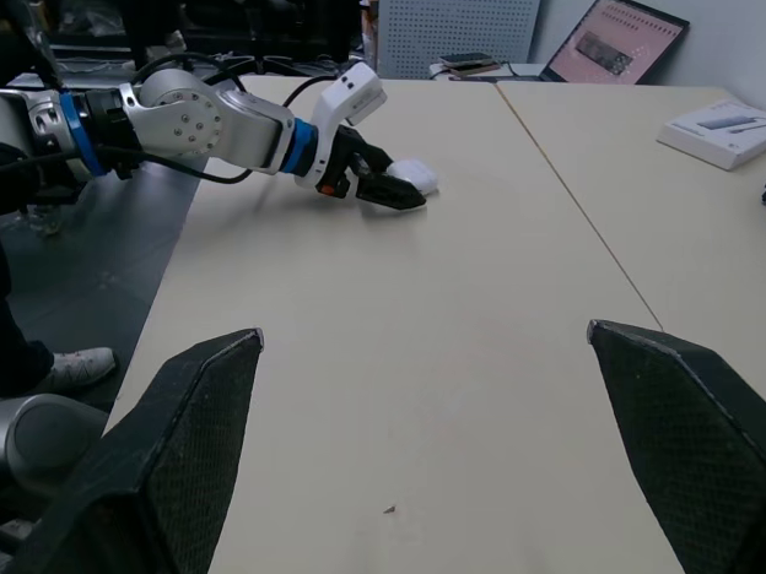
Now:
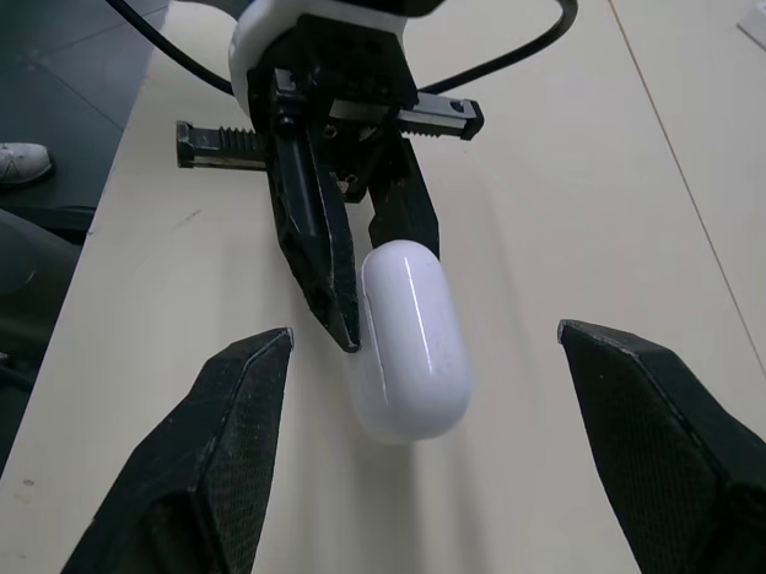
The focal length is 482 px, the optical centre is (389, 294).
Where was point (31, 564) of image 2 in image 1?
out of view
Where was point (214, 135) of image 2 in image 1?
moved
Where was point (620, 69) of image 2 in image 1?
[556, 194]
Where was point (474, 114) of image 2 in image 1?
moved
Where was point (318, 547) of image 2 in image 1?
out of view
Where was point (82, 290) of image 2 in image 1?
hidden
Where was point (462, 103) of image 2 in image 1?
moved
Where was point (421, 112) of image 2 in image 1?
moved
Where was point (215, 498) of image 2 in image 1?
on the gripper
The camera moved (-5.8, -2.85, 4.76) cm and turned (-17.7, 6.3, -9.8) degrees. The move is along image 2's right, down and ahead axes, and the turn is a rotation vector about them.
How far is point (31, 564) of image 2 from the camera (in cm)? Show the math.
In image 1: out of view, so can't triangulate
Depth ≈ 17.2 cm
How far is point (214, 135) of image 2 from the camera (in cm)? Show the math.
In image 1: it moved, so can't triangulate
Depth ≈ 15.0 cm
